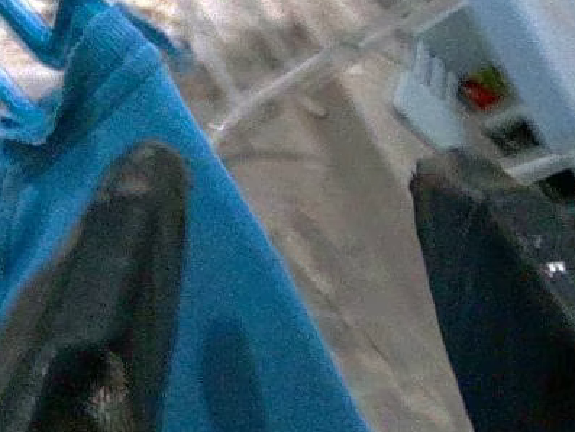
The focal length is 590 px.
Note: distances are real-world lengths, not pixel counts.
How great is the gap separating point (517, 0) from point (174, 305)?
1.707 ft

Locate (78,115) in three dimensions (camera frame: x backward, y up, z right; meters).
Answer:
(-0.132, 0.023, -0.048)

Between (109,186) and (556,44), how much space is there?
1.872 feet

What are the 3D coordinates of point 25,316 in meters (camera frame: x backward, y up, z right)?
(-0.062, -0.011, -0.028)

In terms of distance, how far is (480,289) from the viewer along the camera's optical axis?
0.077m

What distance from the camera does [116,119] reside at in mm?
129

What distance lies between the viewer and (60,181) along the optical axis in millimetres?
129

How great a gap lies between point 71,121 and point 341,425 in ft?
0.291

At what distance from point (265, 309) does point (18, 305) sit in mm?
67

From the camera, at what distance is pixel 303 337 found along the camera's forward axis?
4.97 inches

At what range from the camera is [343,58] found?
3.362ft

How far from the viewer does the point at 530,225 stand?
73 millimetres

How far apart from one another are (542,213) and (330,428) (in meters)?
0.068

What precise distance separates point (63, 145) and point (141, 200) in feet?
0.222

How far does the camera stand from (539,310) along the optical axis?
0.217 feet

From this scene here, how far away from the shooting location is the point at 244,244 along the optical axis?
0.122 meters

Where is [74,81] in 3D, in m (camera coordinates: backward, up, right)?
(-0.130, 0.031, -0.049)

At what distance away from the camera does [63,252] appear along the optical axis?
0.068 m
